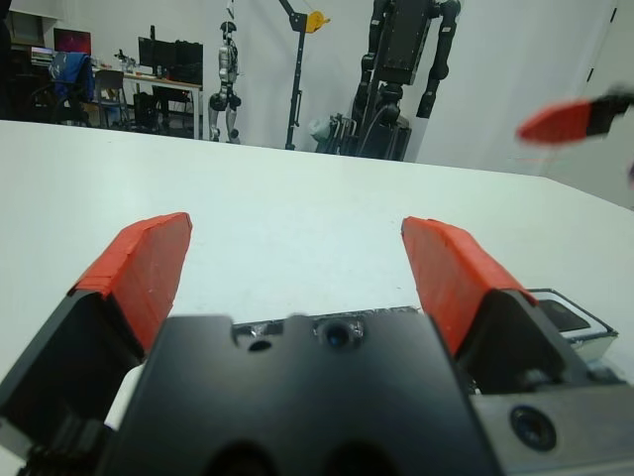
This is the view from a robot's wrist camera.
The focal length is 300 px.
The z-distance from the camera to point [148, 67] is 2.69 m.
